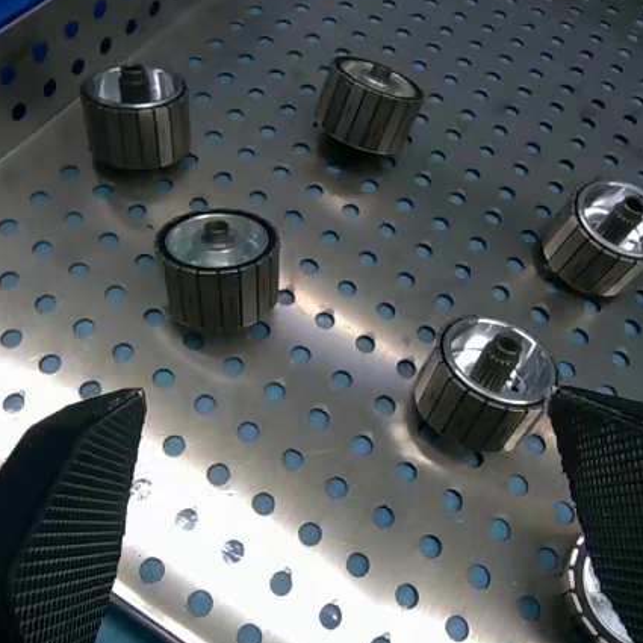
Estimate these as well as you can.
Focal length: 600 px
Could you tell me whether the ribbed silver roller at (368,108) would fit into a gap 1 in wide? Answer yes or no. No
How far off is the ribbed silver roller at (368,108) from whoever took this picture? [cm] Somewhere near 22.9 cm.
